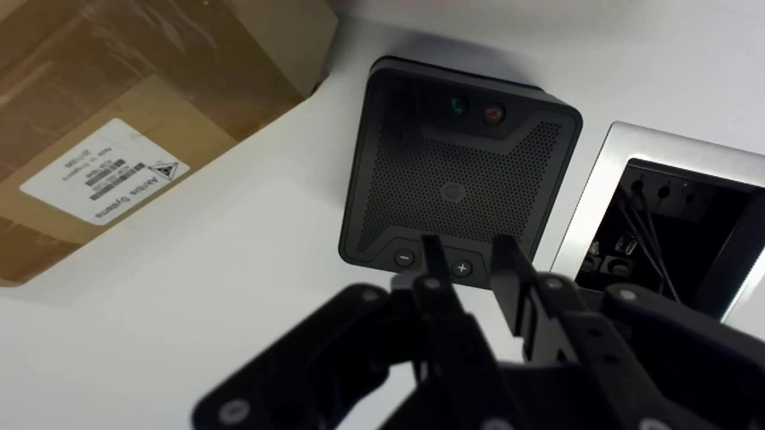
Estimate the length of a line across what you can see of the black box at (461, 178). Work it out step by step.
True span ≈ 11.9 cm
Opposite edges: (353, 156), (555, 198)
Span in the image = √((555 − 353)² + (198 − 156)²) = 206 px
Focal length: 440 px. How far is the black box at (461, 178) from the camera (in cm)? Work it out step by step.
Depth = focal length × true span / span in the image = 440 × 11.9 / 206 = 25.4 cm
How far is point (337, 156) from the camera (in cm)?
31.5
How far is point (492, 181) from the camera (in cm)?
24.7
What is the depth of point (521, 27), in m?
0.28
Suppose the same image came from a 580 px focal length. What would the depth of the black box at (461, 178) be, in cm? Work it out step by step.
Depth = focal length × true span / span in the image = 580 × 11.9 / 206 = 33.5 cm
